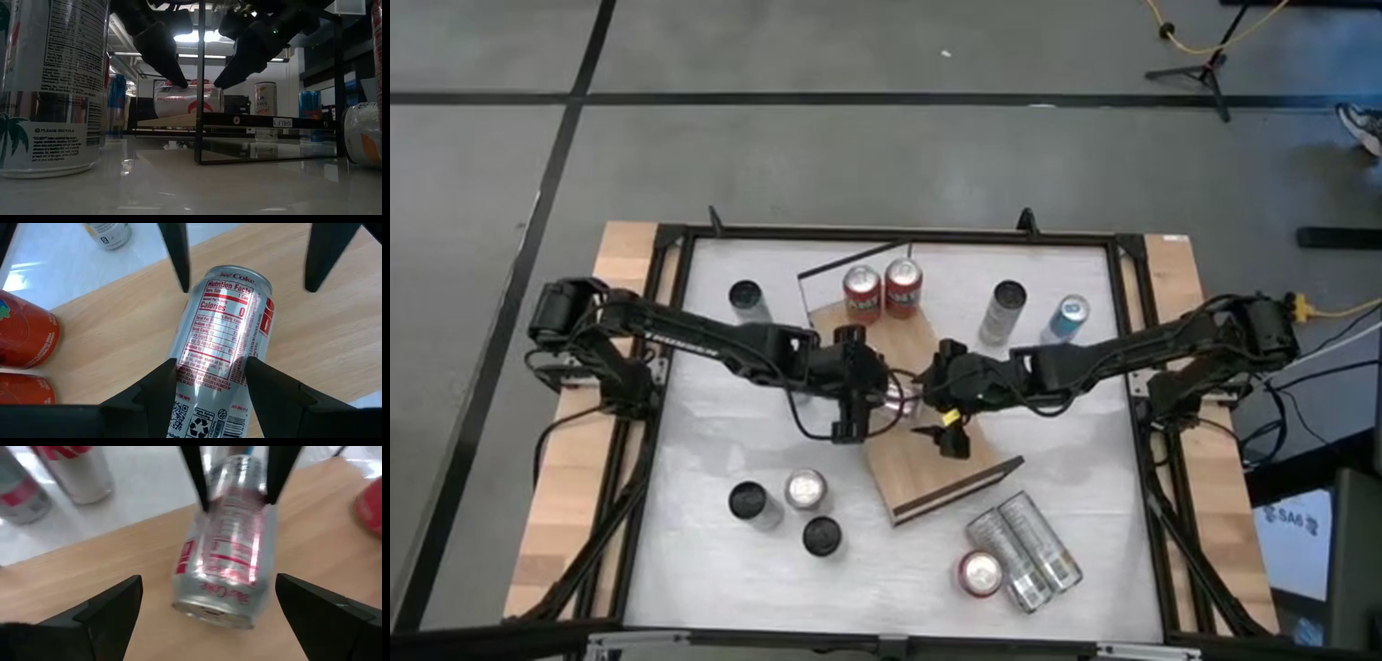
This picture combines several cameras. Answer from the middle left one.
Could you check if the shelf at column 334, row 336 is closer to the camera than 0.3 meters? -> yes
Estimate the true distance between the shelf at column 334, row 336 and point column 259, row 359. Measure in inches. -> around 3.1 inches
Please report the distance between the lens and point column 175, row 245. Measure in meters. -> around 0.107 meters
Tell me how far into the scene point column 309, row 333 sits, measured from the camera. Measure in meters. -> around 0.151 meters
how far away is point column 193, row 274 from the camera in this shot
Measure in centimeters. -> around 18.0 centimeters
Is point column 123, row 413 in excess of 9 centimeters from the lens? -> no
